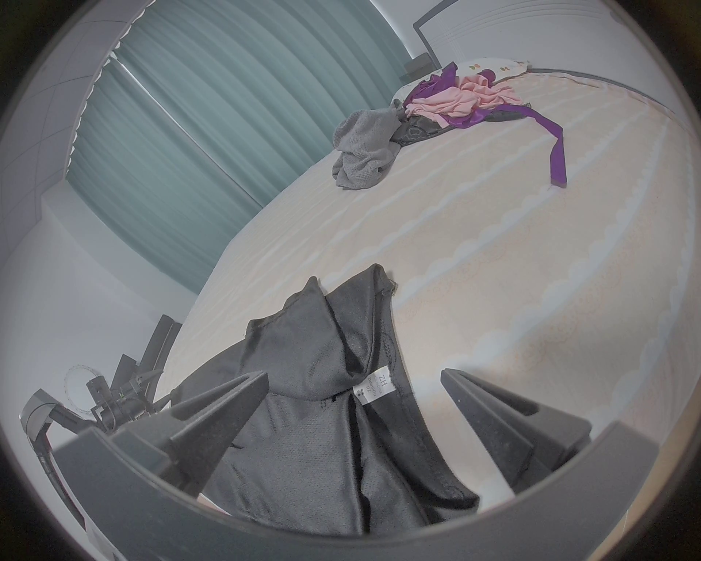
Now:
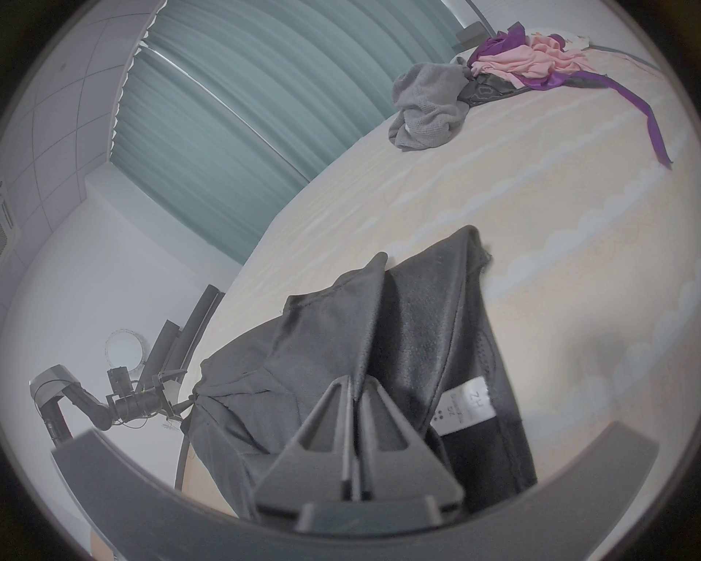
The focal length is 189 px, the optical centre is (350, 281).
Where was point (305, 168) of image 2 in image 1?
[257, 193]
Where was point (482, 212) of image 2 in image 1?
[390, 249]
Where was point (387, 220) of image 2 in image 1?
[326, 254]
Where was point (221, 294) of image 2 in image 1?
[177, 324]
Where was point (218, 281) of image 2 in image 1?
[172, 311]
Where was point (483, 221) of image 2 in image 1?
[390, 255]
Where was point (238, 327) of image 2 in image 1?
[204, 354]
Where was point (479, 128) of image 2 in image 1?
[402, 170]
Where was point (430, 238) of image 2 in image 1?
[354, 270]
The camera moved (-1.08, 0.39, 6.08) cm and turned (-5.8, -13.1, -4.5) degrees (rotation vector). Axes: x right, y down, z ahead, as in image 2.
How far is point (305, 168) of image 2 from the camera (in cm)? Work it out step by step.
In image 1: (257, 193)
Lens distortion: too large to triangulate
Depth by eye ≈ 142.0 cm
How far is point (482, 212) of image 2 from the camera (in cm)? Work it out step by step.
In image 1: (390, 249)
Lens distortion: too large to triangulate
Depth by eye ≈ 12.4 cm
